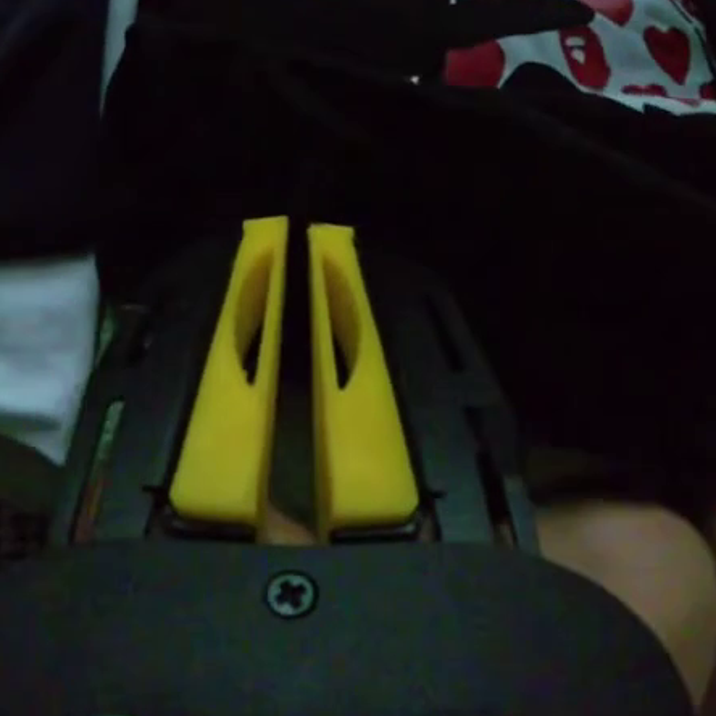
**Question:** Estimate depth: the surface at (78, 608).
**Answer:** ~48 mm

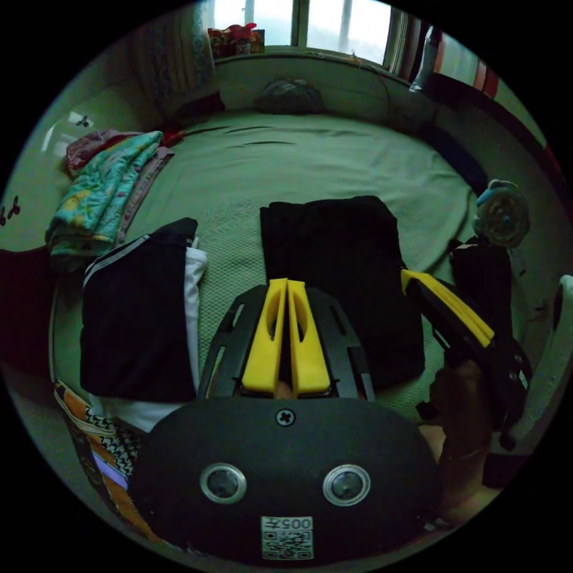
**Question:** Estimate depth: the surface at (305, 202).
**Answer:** ~331 mm

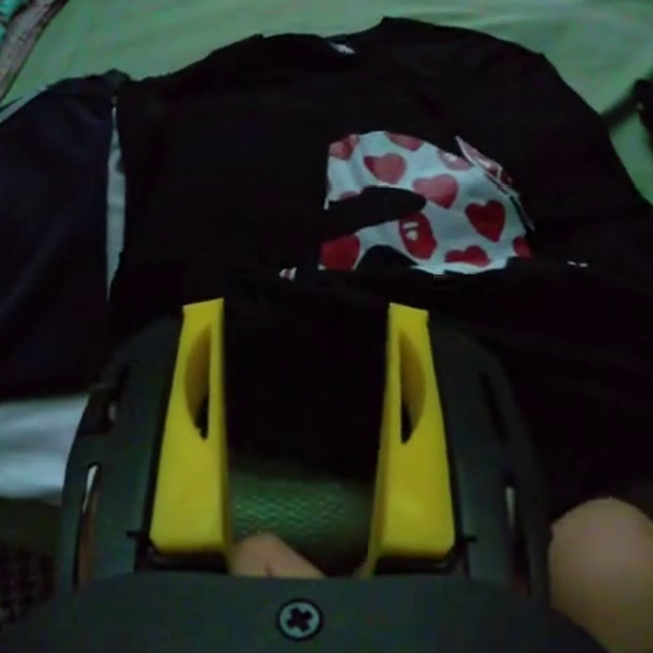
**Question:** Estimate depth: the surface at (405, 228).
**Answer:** ~286 mm

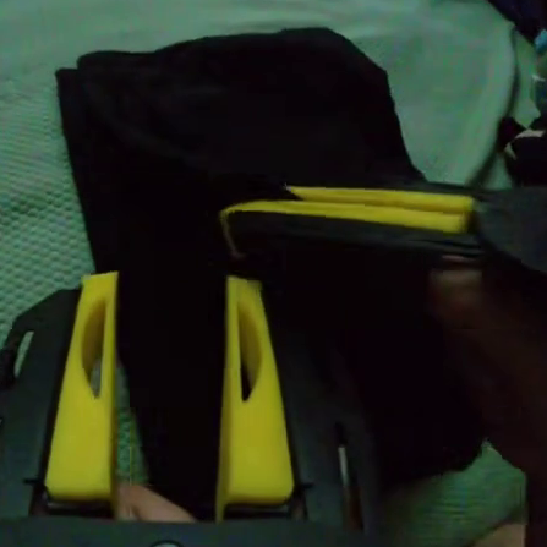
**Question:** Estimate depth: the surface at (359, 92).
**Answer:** ~269 mm

